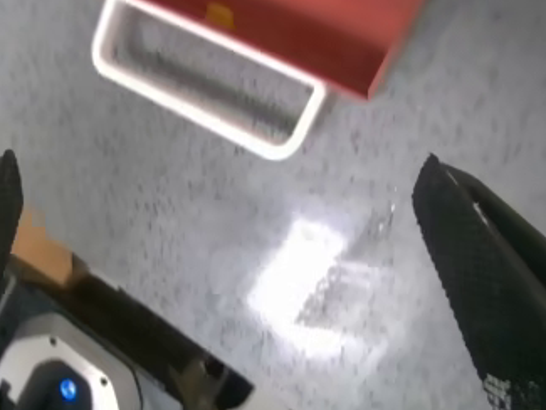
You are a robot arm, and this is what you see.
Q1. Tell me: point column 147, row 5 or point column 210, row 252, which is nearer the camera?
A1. Point column 147, row 5 is closer.

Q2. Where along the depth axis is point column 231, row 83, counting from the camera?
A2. It's roughly 36 cm from the lens.

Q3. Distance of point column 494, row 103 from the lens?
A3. Estimated at 33 cm.

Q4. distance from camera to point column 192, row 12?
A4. 36 cm.

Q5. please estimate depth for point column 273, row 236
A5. It's roughly 37 cm from the lens.

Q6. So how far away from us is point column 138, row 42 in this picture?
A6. It's about 37 cm away.

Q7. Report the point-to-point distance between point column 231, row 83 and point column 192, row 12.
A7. Looks like 5 cm.

